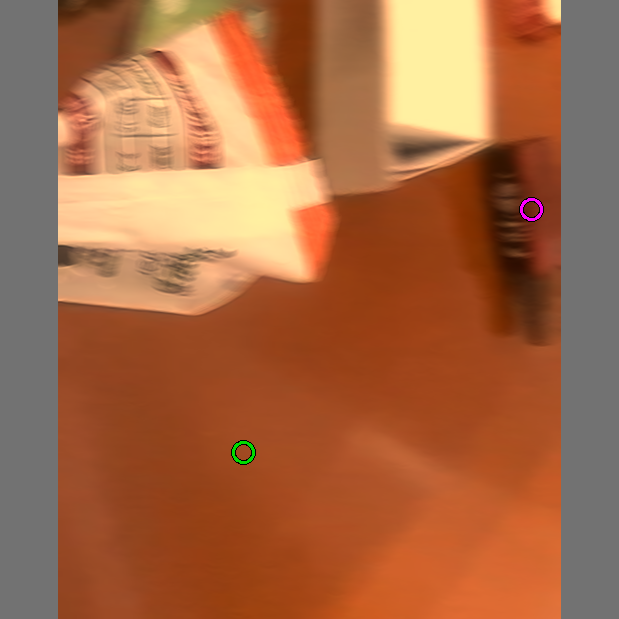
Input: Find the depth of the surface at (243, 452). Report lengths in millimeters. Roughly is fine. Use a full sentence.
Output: The z-distance from the camera to the surface at (243, 452) is 244 millimetres.
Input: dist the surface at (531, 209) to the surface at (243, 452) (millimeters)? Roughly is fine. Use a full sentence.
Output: The segment joining the surface at (531, 209) and the surface at (243, 452) has a length of 183 millimetres.
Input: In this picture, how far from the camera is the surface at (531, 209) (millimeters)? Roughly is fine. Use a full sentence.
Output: The surface at (531, 209) lies at roughly 274 millimetres from the camera.
